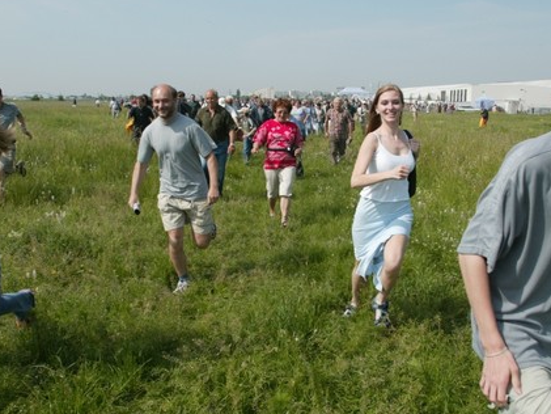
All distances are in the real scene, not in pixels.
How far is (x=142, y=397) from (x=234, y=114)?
1401 centimetres

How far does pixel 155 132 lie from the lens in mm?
5156

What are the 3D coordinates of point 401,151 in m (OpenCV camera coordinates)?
(1.05, -0.47, 4.20)

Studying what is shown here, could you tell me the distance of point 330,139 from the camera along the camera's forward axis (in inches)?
534

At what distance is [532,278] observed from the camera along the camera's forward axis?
79.9 inches

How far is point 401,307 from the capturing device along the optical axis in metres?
4.51

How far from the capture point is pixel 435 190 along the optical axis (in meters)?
8.93

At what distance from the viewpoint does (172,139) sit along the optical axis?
506 cm

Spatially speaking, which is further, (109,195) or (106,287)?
(109,195)

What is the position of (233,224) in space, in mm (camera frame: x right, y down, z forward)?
(-631, 264, 7527)

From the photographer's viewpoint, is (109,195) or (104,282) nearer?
(104,282)

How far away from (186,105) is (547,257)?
47.5 ft

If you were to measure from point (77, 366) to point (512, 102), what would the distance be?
8261 centimetres

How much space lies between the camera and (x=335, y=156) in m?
13.6

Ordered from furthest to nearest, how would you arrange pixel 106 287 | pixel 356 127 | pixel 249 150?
1. pixel 356 127
2. pixel 249 150
3. pixel 106 287

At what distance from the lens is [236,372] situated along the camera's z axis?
347cm

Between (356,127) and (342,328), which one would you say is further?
(356,127)

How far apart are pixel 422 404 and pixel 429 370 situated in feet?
0.97

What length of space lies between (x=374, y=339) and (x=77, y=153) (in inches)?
373

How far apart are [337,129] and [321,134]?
1085 cm

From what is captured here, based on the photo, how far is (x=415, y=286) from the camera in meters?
4.88

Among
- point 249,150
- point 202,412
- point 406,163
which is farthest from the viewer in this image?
point 249,150

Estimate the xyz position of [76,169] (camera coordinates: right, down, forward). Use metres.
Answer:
(-4.08, -0.77, 10.20)
